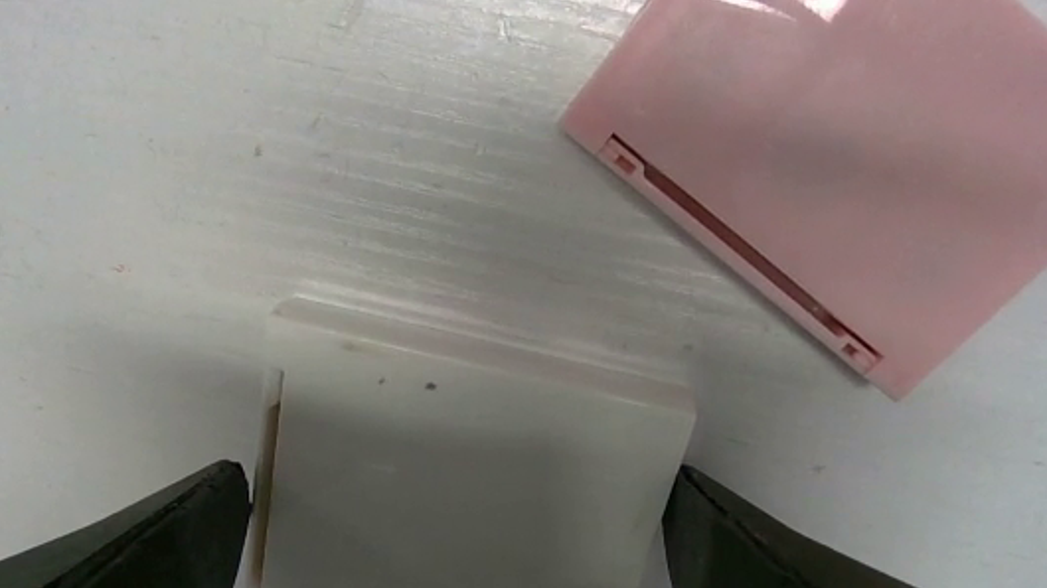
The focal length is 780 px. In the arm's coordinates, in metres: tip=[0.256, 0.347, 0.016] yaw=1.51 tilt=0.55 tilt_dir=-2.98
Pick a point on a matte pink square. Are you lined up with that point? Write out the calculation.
Matte pink square: pixel (830, 95)
Where the gripper would land: (453, 484)
Error right in the picture ≈ 0.058 m
Error up in the picture ≈ 0.070 m
Picture right, in the arm's axes = (cos(yaw), sin(yaw)) = (cos(1.51), sin(1.51)) = (0.061, 0.998)
Picture up, in the arm's axes = (-sin(yaw), cos(yaw)) = (-0.998, 0.061)
Move = error right × picture right + error up × picture up = 0.058 × (0.061, 0.998) + 0.070 × (-0.998, 0.061) = (-0.066, 0.062) m
Target = tip + move = (0.256, 0.347) + (-0.066, 0.062) = (0.190, 0.409) m
Distance to move = √((-0.066)² + 0.062²) = 0.091 m
Lined up (within 0.02 m)? 0.091 ≥ 0.02, so no
